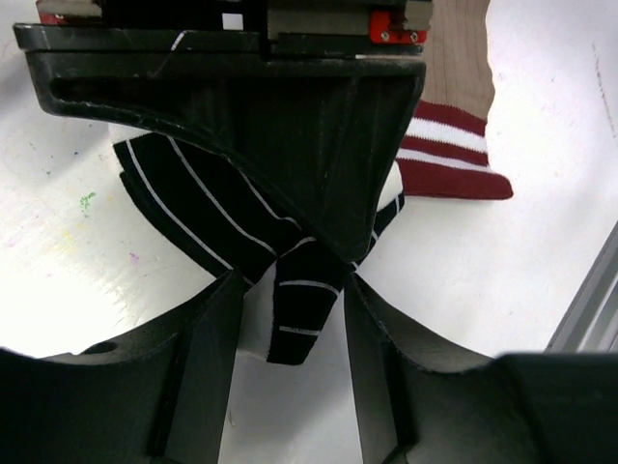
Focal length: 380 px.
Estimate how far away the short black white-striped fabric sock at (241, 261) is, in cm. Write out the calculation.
Physical size ≈ 10.2 cm
Edges: (122, 167), (322, 325)
Apparent size = √((322 - 122)² + (325 - 167)²) = 255 px
Depth = focal length × physical size / apparent size = 380 × 10.2 / 255 = 15.2 cm
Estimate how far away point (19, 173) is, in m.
0.150
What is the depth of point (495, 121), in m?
0.228
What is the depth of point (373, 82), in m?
0.109
